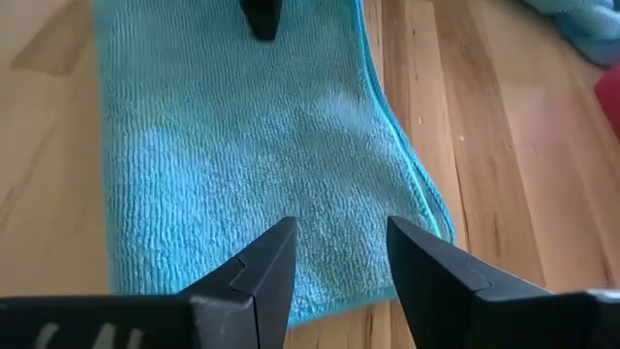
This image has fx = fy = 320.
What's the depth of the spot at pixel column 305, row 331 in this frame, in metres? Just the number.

0.139

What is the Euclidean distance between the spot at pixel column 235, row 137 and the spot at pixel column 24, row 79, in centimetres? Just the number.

12.0

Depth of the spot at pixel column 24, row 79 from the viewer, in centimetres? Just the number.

16.9

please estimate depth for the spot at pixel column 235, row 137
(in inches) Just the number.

6.7

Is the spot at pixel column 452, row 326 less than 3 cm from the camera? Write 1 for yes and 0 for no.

0

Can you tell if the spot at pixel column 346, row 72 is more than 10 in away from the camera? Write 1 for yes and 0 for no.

0

